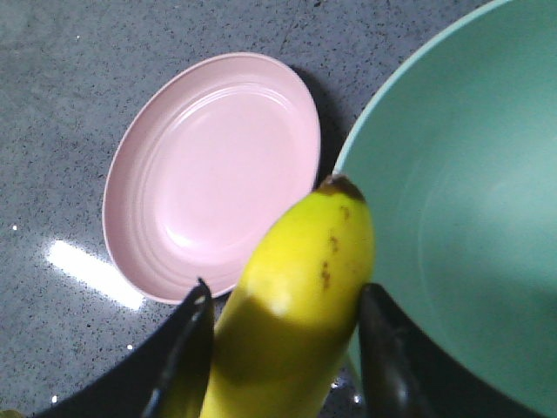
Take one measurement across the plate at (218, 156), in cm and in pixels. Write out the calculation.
Physical span: about 19.5 cm
Edges: (125, 276), (290, 69)
Span in pixels = sqrt((290 - 125)^2 + (276 - 69)^2) = 265 px
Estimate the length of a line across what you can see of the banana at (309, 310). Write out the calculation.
Physical span: about 3.2 cm
Edges: (237, 284), (354, 326)
Span in pixels = sqrt((354 - 237)^2 + (326 - 284)^2) = 124 px
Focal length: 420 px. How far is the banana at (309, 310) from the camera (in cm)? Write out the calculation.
Distance from the camera = focal length * physical span / span in pixels = 420 * 3.2 / 124 = 10.8 cm
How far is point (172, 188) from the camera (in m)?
0.361
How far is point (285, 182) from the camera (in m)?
0.303
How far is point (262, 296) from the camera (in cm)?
10.6
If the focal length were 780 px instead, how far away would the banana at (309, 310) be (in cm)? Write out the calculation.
Distance from the camera = focal length * physical span / span in pixels = 780 * 3.2 / 124 = 20.1 cm
